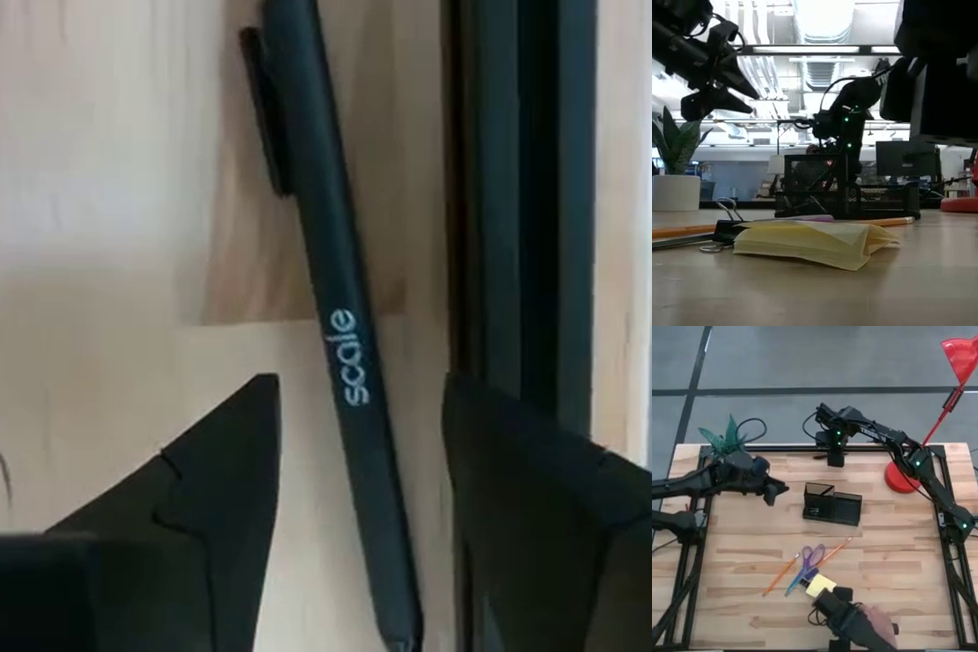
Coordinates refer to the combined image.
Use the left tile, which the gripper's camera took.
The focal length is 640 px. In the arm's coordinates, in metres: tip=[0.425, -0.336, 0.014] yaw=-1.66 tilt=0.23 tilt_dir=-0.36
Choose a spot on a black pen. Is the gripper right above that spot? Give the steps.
Black pen: pixel (334, 323)
Spot straight below the gripper: (368, 398)
Gap right in the picture ~ -0.007 m
Gap up in the picture ~ 0.014 m
Picture right, in the arm's axes = (cos(yaw), sin(yaw)) = (cos(-1.66), sin(-1.66)) = (-0.089, -0.996)
Picture up, in the arm's axes = (-sin(yaw), cos(yaw)) = (0.996, -0.089)
Move = gap right * picture right + gap up * picture up = -0.007 * (-0.089, -0.996) + 0.014 * (0.996, -0.089) = (0.015, 0.006) m
Goal = tip + move = (0.425, -0.336) + (0.015, 0.006) = (0.440, -0.330) m
Distance to move = sqrt(0.015**2 + 0.006**2) = 0.016 m
Lined up (within 0.02 m)? 0.016 < 0.02, so yes
